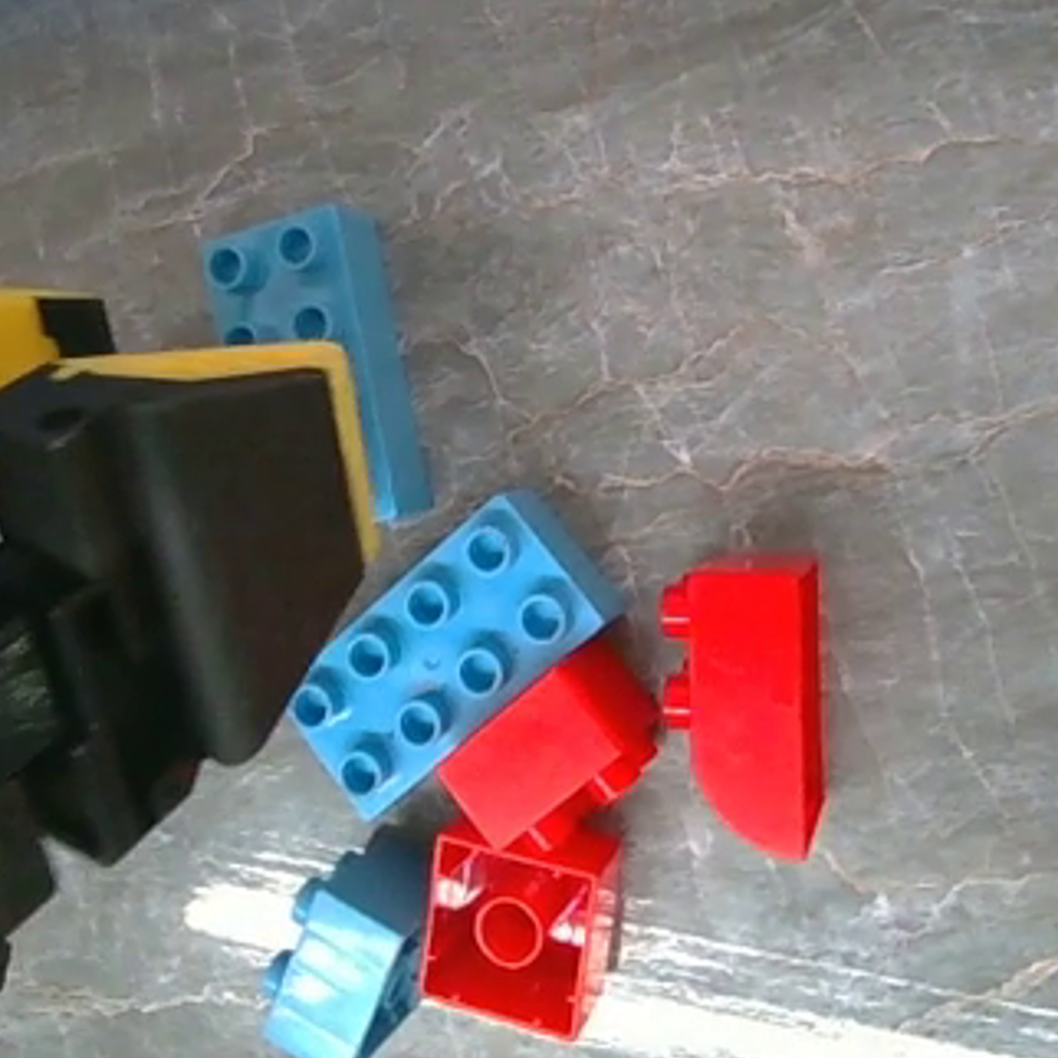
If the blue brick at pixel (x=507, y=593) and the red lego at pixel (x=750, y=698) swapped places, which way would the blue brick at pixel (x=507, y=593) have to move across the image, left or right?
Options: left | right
right
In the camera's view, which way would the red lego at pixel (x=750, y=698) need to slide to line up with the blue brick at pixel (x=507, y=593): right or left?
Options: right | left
left
